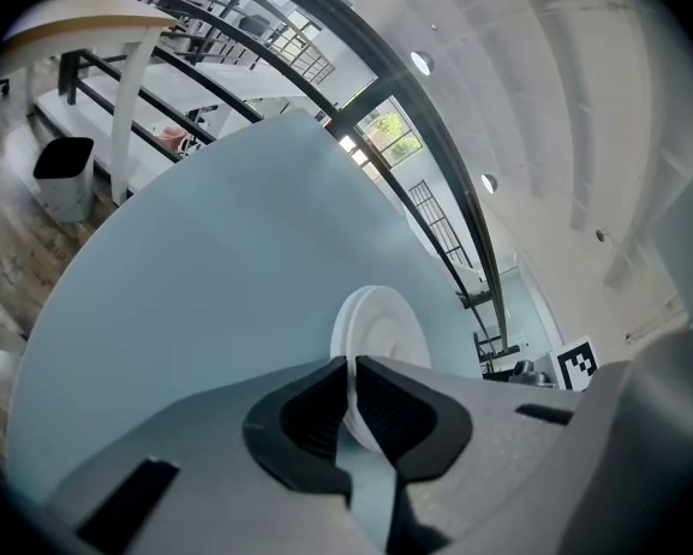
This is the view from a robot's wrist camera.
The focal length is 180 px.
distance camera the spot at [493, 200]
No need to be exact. Approx. 4179 mm.
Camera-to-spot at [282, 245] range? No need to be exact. Approx. 135 mm.
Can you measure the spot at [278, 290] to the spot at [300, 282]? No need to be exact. Approx. 21 mm.
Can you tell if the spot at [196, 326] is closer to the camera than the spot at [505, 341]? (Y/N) Y.
